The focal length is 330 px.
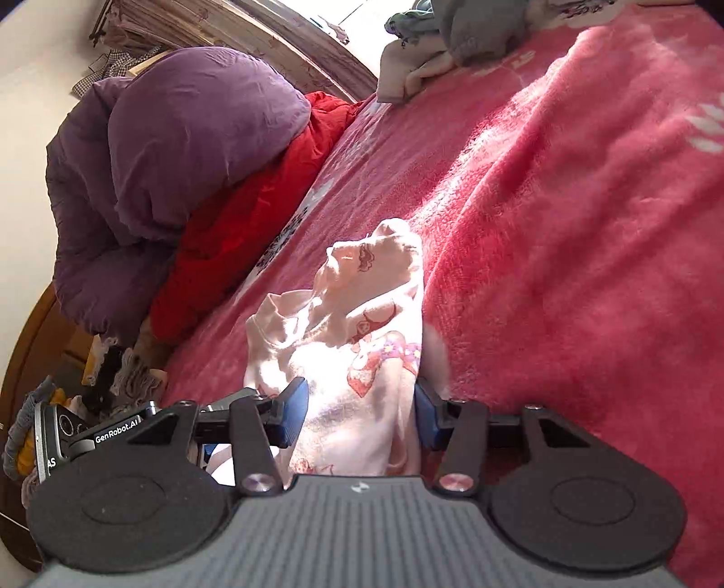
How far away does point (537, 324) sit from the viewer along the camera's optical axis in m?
0.111

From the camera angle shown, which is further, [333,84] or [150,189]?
[333,84]

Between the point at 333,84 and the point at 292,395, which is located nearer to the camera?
the point at 292,395

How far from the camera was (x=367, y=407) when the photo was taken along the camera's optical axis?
0.124 meters

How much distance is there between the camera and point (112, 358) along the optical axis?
51.6 centimetres

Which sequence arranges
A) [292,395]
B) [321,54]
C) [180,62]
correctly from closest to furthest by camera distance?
[292,395] → [180,62] → [321,54]

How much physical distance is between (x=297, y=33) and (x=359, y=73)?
1.508ft

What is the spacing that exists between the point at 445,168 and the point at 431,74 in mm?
315

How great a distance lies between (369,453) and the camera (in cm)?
11.2

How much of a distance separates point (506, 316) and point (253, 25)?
213.7 centimetres

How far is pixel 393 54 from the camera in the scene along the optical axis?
43.4 centimetres

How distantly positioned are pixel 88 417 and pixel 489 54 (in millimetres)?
977

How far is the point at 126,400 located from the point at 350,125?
755mm

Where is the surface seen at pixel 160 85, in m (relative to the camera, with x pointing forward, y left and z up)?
(0.440, 0.357, 0.401)

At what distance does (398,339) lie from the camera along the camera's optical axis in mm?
134

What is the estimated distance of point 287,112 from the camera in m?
0.603

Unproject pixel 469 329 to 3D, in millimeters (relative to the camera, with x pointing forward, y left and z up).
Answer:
(136, -47, -10)

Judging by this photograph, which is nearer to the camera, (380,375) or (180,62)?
(380,375)

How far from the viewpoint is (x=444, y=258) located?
16.7cm

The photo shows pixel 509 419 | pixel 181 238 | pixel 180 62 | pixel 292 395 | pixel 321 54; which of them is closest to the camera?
pixel 509 419

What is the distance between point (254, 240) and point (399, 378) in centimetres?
48.1

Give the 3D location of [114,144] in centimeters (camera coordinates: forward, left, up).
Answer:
(47.2, 46.8, 31.0)

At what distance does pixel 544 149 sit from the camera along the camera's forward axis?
0.148 m
